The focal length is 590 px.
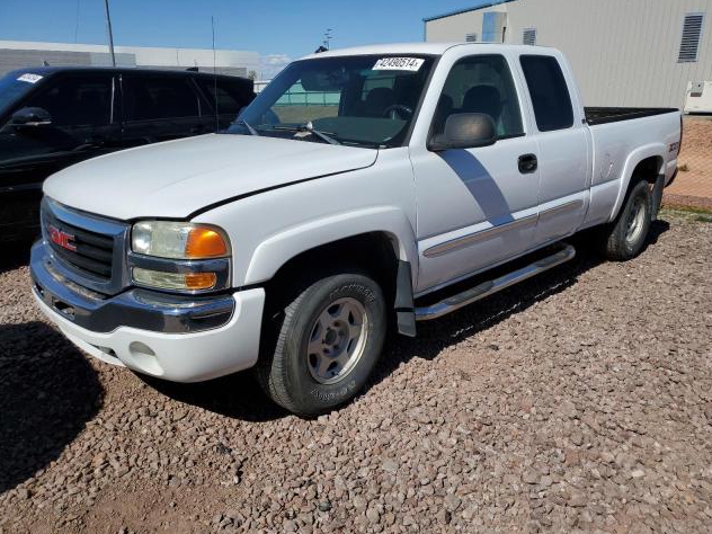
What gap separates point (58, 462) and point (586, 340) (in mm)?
3389

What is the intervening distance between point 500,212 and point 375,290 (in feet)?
3.87

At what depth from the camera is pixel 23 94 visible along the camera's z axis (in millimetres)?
5573

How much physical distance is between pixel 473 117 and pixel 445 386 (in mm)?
1593

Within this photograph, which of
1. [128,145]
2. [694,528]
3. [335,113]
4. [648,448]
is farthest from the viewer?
[128,145]

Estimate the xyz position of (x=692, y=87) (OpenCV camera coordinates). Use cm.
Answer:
(1065, -569, 1862)

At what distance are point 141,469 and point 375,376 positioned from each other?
1.47m

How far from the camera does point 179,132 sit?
21.2 ft

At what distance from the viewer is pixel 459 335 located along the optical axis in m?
4.29

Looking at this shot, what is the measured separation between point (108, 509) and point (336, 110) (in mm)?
2607

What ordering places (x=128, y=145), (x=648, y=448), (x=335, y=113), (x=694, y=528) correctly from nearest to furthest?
(x=694, y=528)
(x=648, y=448)
(x=335, y=113)
(x=128, y=145)

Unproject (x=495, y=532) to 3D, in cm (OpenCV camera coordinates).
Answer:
(59, 112, 247)

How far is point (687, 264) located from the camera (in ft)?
19.4

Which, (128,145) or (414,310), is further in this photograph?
(128,145)

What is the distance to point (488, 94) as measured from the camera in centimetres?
405

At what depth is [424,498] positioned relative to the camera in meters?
2.67

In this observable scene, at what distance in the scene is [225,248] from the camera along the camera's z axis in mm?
2561

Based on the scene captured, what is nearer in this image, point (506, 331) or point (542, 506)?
point (542, 506)

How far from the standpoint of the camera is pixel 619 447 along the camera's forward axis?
9.80 feet

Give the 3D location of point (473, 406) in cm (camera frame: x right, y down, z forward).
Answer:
(68, 80, 337)

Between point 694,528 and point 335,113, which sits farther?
point 335,113

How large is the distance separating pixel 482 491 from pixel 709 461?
1.16 meters

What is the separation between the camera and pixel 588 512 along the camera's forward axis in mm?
2559
